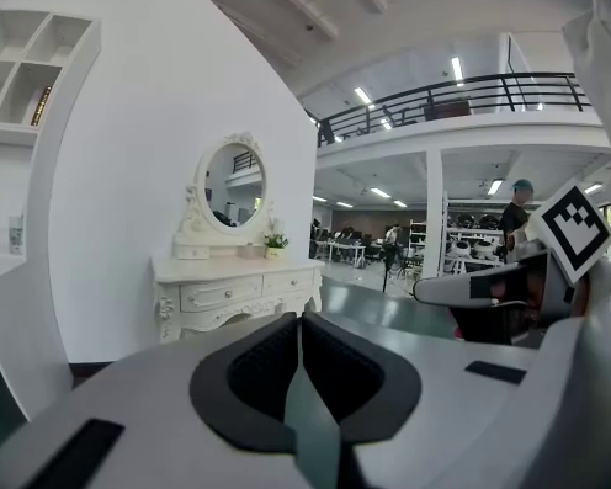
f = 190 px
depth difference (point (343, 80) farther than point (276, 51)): 0.59 meters.
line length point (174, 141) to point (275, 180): 0.75 meters.
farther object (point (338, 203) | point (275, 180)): Point (338, 203).
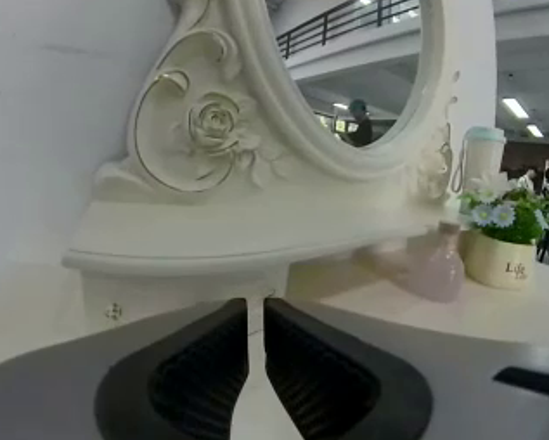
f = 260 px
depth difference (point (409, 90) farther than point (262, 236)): 0.23 meters.
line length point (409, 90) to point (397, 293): 0.41 meters.
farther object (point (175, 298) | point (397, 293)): Point (397, 293).
